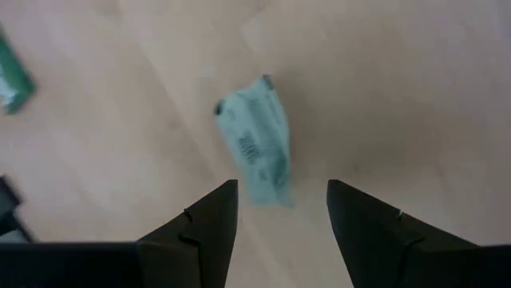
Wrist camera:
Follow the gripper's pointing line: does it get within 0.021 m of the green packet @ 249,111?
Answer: no
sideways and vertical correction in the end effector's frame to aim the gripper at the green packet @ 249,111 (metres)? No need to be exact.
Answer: left by 0.01 m; up by 0.03 m
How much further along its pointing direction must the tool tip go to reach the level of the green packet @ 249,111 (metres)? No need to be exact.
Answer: 0.02 m
